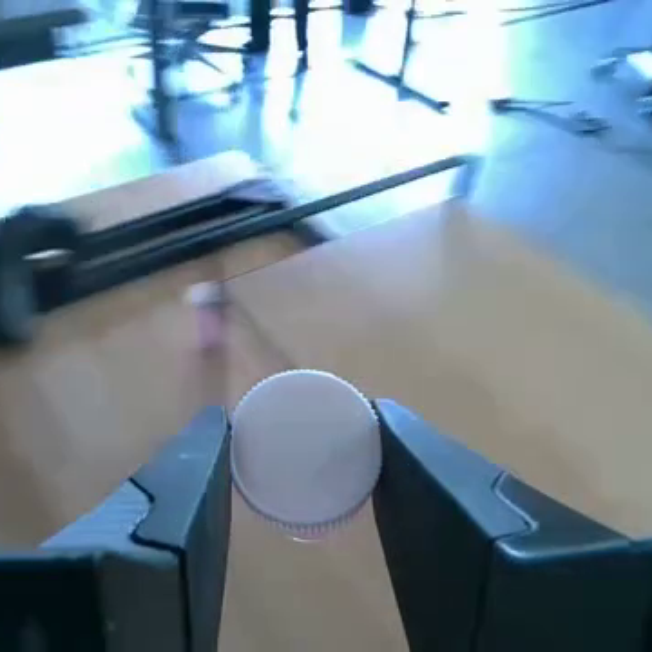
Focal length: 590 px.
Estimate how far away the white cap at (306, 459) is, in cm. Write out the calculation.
Real size ≈ 2.8 cm
Edges: (306, 370), (306, 536)
Size in pixels = 536 - 370 = 166 px
Distance from the camera = focal length * real size / size in pixels = 590 * 2.8 / 166 = 10.0 cm
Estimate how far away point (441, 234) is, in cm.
39.4
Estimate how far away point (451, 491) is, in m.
0.07
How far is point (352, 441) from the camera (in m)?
0.10
